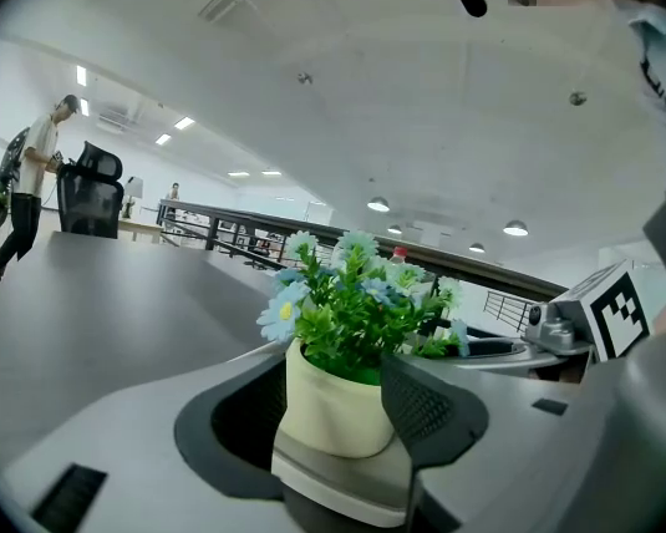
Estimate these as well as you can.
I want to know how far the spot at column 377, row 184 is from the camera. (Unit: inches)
207.2 inches.
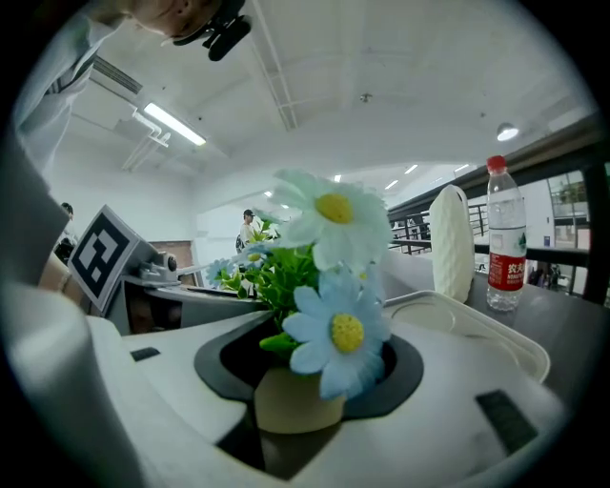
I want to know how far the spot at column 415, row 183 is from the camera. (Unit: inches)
215.5 inches.
